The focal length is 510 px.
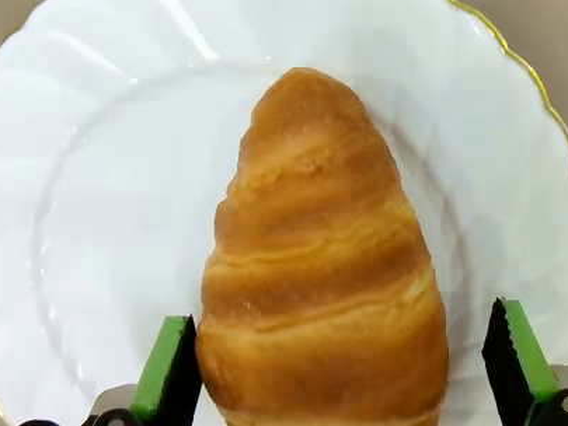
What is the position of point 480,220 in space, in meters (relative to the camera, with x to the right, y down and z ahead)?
(0.057, 0.003, 0.140)

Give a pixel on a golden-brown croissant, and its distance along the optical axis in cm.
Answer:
(324, 299), 11.6 cm

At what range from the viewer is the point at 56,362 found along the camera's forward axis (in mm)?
172

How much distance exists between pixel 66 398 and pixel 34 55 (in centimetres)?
12.5

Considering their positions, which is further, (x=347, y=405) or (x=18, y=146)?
(x=18, y=146)

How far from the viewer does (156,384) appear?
0.112 metres

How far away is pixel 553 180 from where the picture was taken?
13.1cm

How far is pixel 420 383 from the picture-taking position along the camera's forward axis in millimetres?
119

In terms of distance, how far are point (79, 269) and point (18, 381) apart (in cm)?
5.8

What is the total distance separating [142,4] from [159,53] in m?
0.015

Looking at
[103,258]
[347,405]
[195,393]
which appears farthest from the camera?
[103,258]

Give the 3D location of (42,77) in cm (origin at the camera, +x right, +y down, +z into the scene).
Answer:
(-7.6, -4.1, 14.4)

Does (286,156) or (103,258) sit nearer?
(286,156)

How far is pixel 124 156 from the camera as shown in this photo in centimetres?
15.2

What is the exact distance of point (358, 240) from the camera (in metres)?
0.118

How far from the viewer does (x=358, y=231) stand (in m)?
0.118

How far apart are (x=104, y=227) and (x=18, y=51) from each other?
0.064 meters

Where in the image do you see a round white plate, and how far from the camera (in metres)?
(108, 124), 0.149 metres

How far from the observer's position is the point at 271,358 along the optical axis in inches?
4.61
